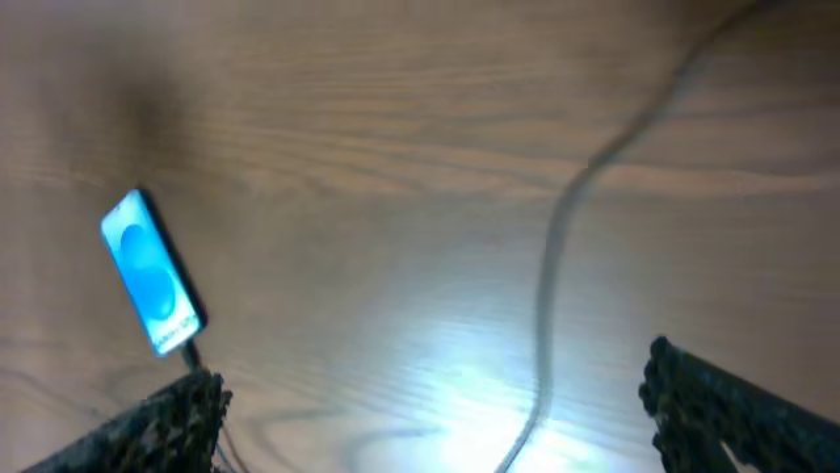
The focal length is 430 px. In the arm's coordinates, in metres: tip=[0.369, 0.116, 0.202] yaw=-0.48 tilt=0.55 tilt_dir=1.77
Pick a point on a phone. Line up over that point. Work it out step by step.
Phone: at (138, 242)
Where the gripper would land: (529, 282)
Error right in the image ≈ -0.375 m
Error up in the image ≈ 0.023 m
Image right, in the arm's axes = (cos(yaw), sin(yaw)) = (cos(-0.48), sin(-0.48)) = (0.887, -0.462)
Image up, in the arm's axes = (-sin(yaw), cos(yaw)) = (0.462, 0.887)
Move = error right * image right + error up * image up = -0.375 * (0.887, -0.462) + 0.023 * (0.462, 0.887) = (-0.322, 0.194) m
Target = tip + move = (0.369, 0.116) + (-0.322, 0.194) = (0.047, 0.310) m
Length of the move = sqrt((-0.322)^2 + 0.194^2) = 0.376 m
Lined up before moving (within 0.02 m)? 0.376 >= 0.02, so no
